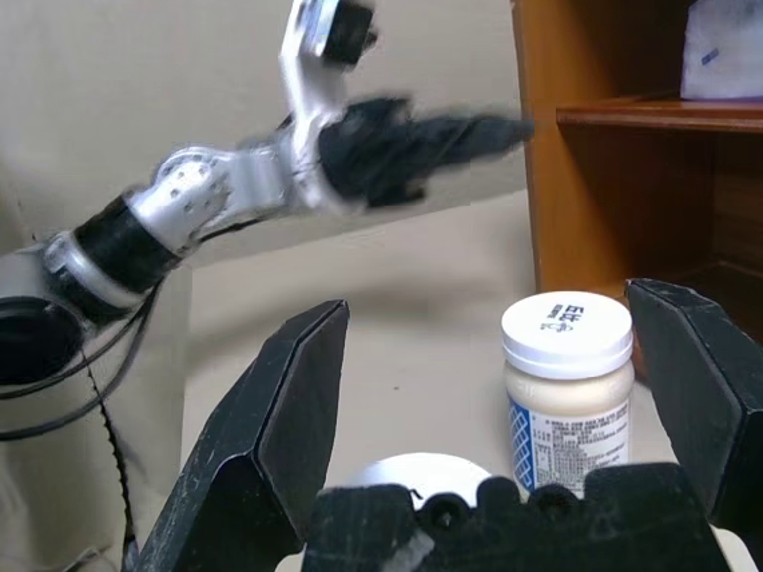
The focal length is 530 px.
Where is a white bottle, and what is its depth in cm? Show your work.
Position in the image: (568, 340)
Endpoints: (509, 396), (629, 390)
Span in the image = √((629 - 509)² + (396 - 390)²) = 120 px
True span ≈ 4.8 cm
Distance from the camera = focal length · true span / span in the image = 530 · 4.8 / 120 = 21.2 cm
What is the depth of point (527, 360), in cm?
21.2
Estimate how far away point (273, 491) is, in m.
0.07
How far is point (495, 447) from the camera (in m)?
0.27
